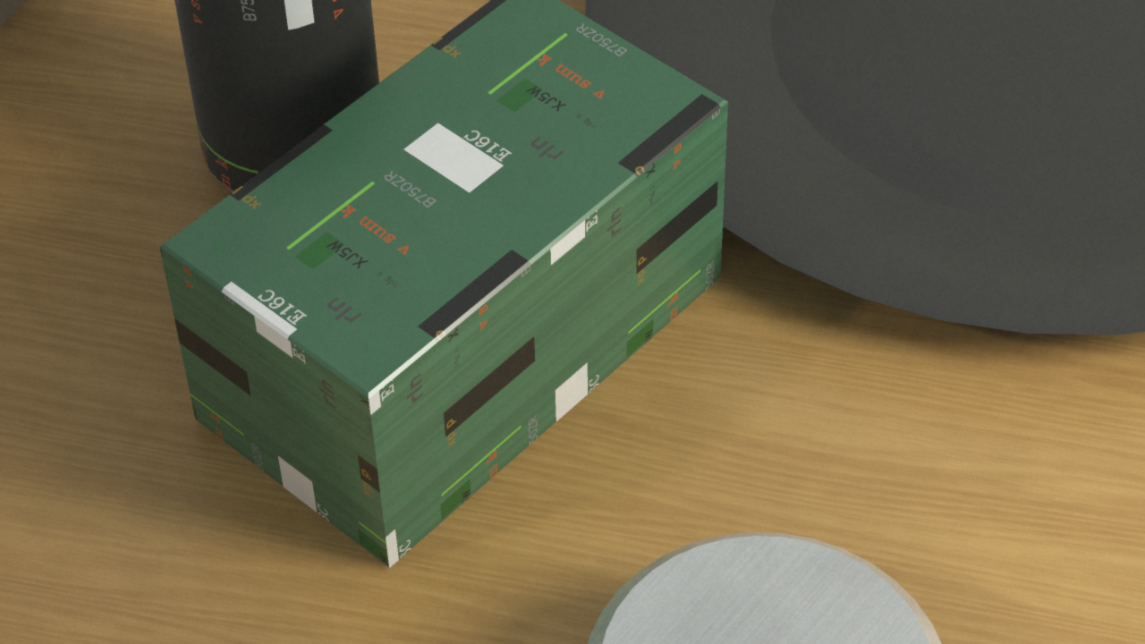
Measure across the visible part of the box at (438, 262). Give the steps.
Physical size ≈ 15.1 cm
Opposite edges: (230, 445), (665, 64)
Size in pixels = √((665 − 230)² + (445 − 64)²) = 578 px
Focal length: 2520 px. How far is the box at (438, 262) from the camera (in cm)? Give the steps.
Distance = focal length × physical size / size in pixels = 2520 × 15.1 / 578 = 65.8 cm
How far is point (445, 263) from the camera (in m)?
0.612
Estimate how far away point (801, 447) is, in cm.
66.2
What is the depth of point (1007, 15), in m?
0.763
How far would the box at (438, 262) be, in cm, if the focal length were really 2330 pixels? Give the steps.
Distance = focal length × physical size / size in pixels = 2330 × 15.1 / 578 = 60.9 cm
